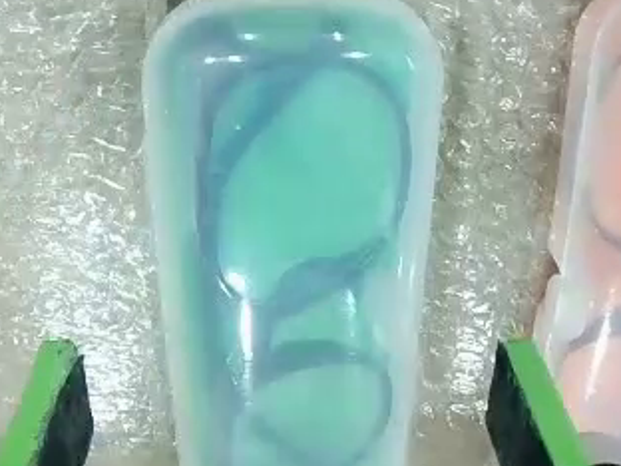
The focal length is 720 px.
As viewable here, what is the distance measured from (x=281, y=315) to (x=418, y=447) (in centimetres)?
7.2

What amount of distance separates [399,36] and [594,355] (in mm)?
97

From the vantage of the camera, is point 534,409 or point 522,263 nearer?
point 534,409

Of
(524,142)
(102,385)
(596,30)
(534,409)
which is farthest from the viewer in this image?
(102,385)

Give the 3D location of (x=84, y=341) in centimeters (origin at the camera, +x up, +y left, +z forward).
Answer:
(-3.0, 6.1, 18.5)

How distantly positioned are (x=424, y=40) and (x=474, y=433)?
0.393ft

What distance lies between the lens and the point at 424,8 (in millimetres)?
149

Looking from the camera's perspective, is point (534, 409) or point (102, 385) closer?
point (534, 409)

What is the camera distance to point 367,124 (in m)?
0.153

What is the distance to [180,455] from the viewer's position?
0.203 m

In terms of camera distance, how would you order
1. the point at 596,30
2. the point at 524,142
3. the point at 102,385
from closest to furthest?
the point at 596,30 < the point at 524,142 < the point at 102,385

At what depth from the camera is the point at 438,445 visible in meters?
0.209

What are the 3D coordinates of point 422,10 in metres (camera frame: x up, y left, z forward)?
(0.048, -0.024, 0.150)

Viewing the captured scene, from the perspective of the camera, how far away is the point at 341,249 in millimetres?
166

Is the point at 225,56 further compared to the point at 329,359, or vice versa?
the point at 329,359

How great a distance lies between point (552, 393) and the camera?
0.385 feet

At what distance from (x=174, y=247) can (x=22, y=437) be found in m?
0.064

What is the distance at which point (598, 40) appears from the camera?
142 mm

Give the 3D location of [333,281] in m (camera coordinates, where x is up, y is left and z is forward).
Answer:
(-0.012, -0.005, 0.169)

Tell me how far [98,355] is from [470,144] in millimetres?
112

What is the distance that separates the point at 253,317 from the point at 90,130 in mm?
57

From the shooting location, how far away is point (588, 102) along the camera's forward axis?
148 mm

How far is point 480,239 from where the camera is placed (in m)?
0.176
